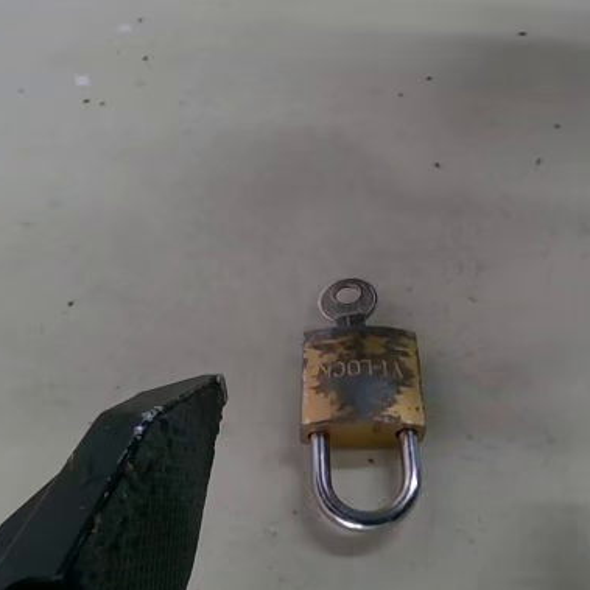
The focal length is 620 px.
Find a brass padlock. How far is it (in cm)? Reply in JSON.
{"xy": [363, 389], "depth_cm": 11.6}
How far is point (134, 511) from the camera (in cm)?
6.9
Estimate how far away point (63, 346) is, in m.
0.12
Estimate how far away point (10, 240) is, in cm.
14.1
